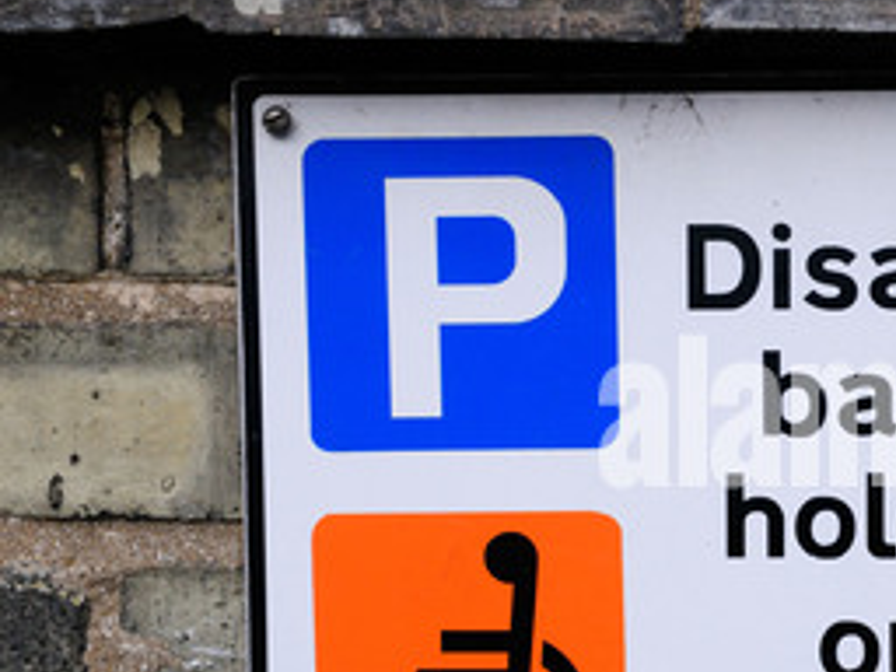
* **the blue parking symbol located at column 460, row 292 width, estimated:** 9.9 cm.
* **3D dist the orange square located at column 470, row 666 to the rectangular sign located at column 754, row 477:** 10.9 cm.
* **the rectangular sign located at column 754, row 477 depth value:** 78.1 cm.
